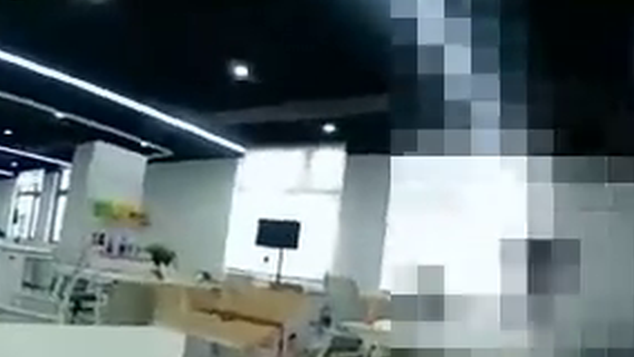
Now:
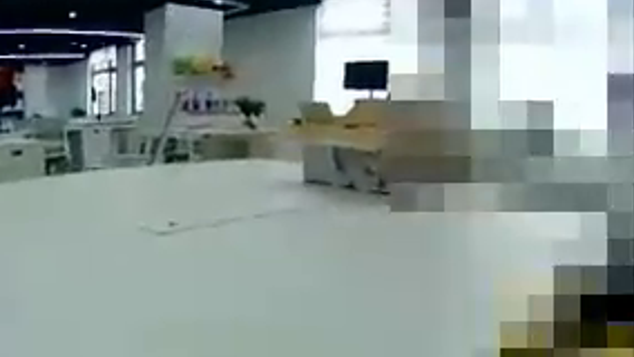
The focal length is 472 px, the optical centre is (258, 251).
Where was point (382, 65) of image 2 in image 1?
[294, 225]
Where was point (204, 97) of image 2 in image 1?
[118, 240]
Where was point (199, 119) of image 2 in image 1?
[111, 263]
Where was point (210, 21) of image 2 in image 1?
[134, 165]
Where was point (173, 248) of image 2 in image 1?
out of view
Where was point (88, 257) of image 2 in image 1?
out of view
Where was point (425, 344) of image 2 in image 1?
out of view
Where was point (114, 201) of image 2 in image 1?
out of view
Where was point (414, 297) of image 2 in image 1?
out of view
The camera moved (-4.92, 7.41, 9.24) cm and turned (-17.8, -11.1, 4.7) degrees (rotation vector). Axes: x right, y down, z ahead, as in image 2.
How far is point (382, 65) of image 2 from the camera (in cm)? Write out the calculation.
Same point in image 1: (294, 225)
Lens distortion: too large to triangulate
Depth by eye ≈ 538.6 cm
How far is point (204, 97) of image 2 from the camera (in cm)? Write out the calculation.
Same point in image 1: (118, 240)
Lens distortion: too large to triangulate
Depth by eye ≈ 492.2 cm
